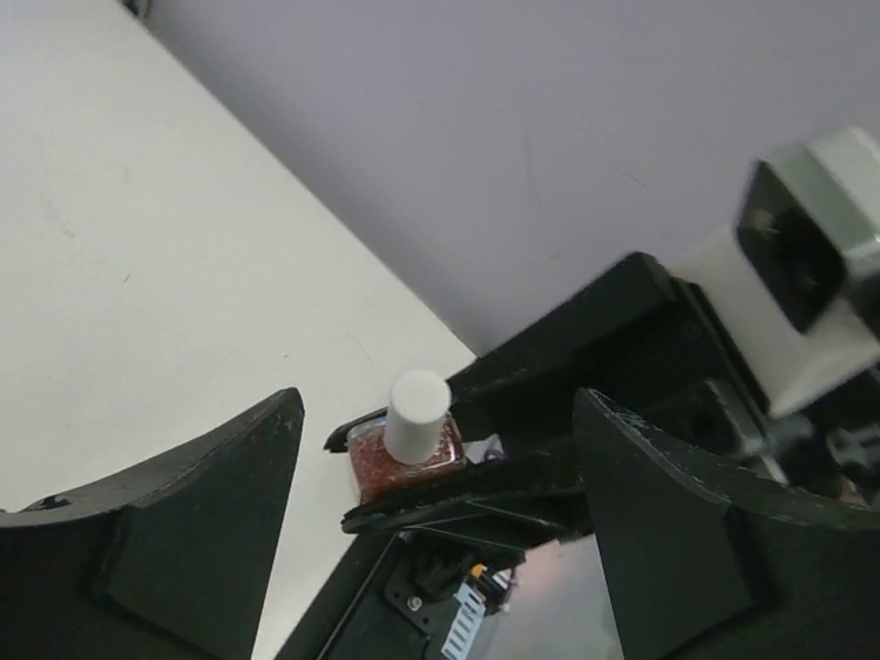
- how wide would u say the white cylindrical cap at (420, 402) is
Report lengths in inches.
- roughly 0.6 inches
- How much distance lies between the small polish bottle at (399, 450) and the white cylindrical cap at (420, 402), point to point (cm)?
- roughly 2.3 centimeters
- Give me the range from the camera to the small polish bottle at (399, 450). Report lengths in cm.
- roughly 15.8 centimeters
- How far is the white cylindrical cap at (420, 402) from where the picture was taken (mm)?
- roughly 142 millimeters
